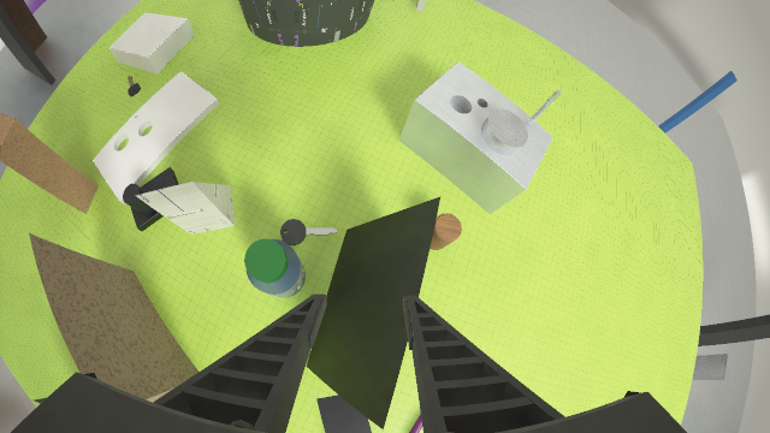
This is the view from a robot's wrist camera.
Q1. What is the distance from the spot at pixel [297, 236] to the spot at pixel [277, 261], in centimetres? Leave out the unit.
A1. 9.4

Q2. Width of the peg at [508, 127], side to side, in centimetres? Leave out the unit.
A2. 4.5

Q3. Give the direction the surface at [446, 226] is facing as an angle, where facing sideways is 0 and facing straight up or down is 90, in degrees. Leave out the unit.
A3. 90

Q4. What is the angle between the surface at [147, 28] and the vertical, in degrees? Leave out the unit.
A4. 90

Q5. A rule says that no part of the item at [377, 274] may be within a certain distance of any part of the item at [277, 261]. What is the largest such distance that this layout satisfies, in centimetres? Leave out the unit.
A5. 2.4

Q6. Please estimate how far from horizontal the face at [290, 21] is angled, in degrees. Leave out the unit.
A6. 84

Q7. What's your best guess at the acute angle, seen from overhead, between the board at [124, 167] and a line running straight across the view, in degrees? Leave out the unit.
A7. 54

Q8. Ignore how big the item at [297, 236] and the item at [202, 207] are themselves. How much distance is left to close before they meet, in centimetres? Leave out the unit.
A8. 5.0

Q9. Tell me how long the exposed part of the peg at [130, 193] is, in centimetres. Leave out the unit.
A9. 3.5

